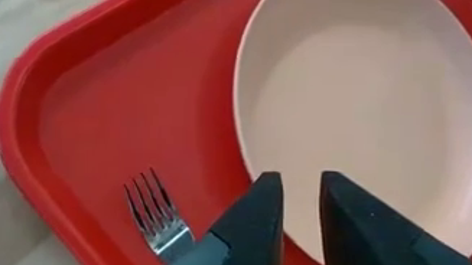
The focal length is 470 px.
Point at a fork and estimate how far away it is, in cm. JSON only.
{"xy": [162, 225], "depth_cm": 29.5}
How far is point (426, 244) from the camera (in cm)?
7.0
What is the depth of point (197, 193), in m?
0.312
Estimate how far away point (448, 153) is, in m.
0.409
